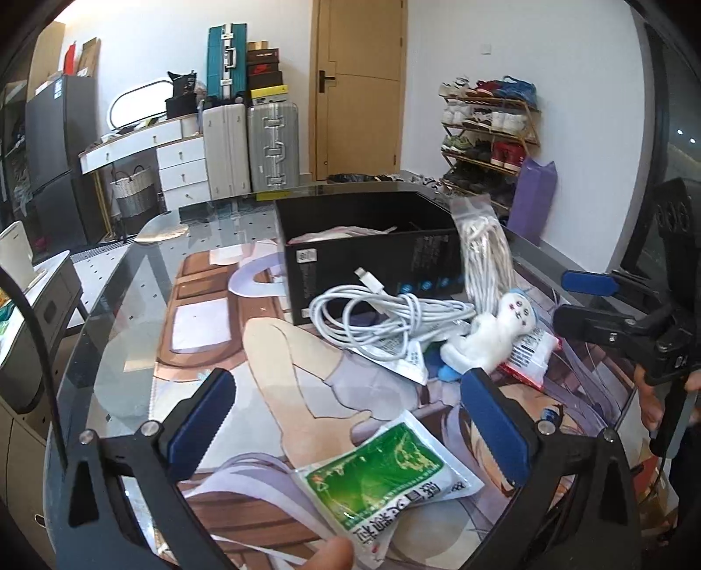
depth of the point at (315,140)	211 centimetres.
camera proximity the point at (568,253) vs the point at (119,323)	The point at (119,323).
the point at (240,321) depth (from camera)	22 centimetres.
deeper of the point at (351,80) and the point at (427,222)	The point at (351,80).
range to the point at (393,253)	21 centimetres.
